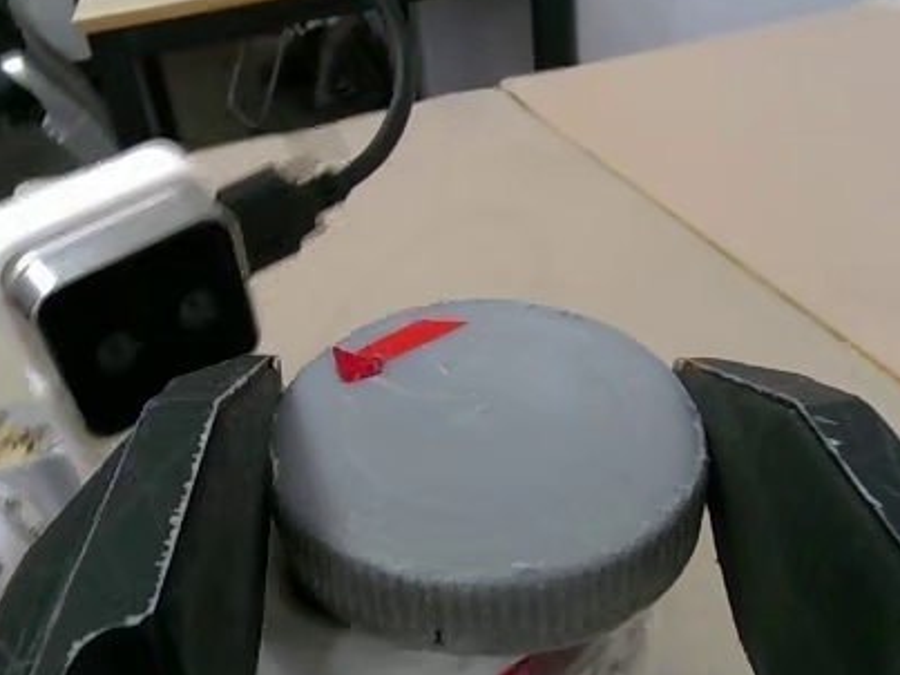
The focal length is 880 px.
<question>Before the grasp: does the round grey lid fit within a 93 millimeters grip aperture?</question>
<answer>Yes</answer>
